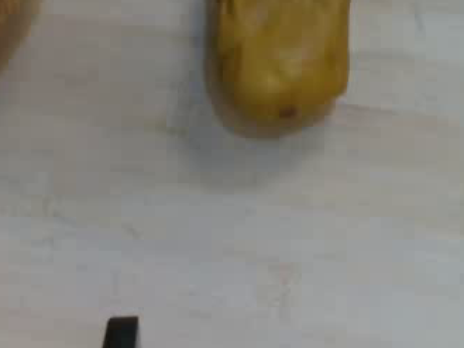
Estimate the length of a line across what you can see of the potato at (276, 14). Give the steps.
True span ~ 5.3 cm
Opposite edges: (212, 14), (349, 14)
Apparent span = 349 - 212 = 137 px
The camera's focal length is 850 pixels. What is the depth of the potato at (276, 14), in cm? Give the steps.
Distance = focal length * true span / apparent span = 850 * 5.3 / 137 = 32.9 cm
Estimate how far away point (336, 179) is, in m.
0.361
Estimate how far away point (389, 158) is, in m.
0.360
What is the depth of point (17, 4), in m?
0.403
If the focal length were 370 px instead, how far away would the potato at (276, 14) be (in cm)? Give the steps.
Distance = focal length * true span / apparent span = 370 * 5.3 / 137 = 14.3 cm
